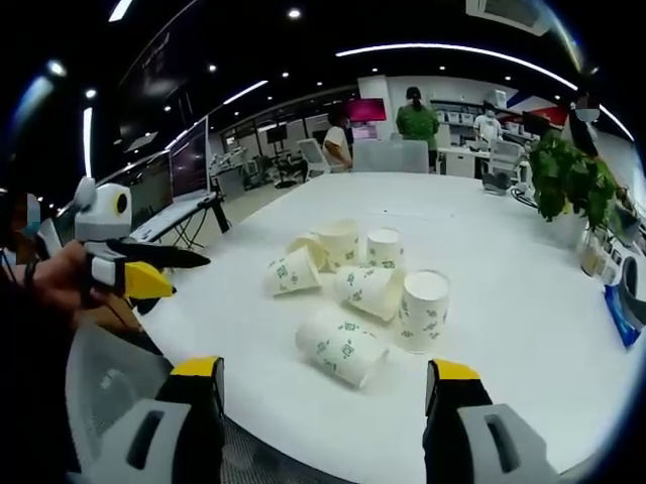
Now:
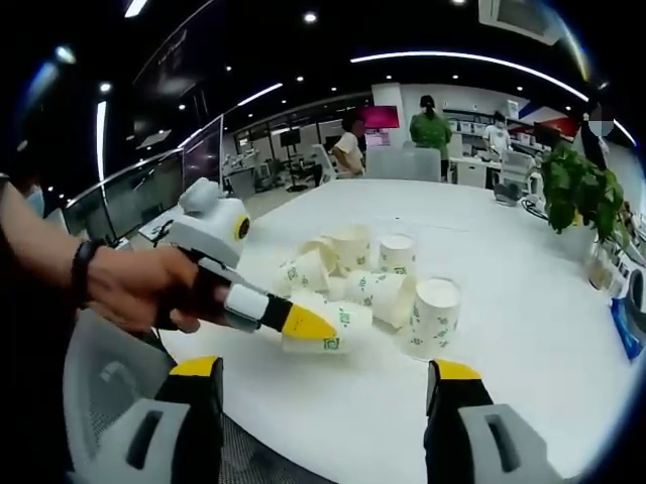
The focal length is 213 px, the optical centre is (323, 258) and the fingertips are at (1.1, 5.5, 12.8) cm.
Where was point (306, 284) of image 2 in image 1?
[296, 282]
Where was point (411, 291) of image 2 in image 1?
[399, 285]
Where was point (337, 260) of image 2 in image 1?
[326, 256]
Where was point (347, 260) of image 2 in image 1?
[336, 255]
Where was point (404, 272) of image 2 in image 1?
[392, 266]
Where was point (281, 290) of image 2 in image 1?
[271, 288]
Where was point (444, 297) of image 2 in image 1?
[432, 290]
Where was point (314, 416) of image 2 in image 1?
[311, 412]
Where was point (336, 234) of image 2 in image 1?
[323, 230]
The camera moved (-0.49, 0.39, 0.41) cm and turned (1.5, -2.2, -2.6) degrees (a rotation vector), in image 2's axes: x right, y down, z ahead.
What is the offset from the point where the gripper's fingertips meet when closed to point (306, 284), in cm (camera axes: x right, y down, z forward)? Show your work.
In image 1: (296, 282)
Lens distortion: small
Without the rotation = (296, 282) rotated by (-1.5, 2.2, 2.6) degrees = (303, 286)
Disparity in x = 303 - 306 = -3 px, too small to triangulate
Depth ≈ 33.7 cm
Right of the camera = (x - centre x) · depth / focal length = (306 - 323) · 33.7 / 213 = -2.7 cm
Down from the camera = (y - centre y) · depth / focal length = (284 - 258) · 33.7 / 213 = 4.1 cm
From the fingertips = (right, down, depth) - fingertips = (-2.7, 4.1, 33.7) - (1.1, 5.5, 12.8) = (-3.8, -1.4, 20.9) cm
Between the fingers? no
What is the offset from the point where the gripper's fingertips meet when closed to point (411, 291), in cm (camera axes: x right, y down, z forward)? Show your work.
In image 1: (399, 285)
Lens distortion: small
Without the rotation = (399, 285) rotated by (-1.5, 2.2, 2.6) degrees = (407, 295)
Disparity in x = 407 - 411 = -4 px, too small to triangulate
Depth ≈ 27.2 cm
Right of the camera ≈ 12.0 cm
Down from the camera ≈ 4.6 cm
From the fingertips = (right, down, depth) - fingertips = (12.0, 4.6, 27.2) - (1.1, 5.5, 12.8) = (10.9, -0.9, 14.4) cm
Between the fingers? no
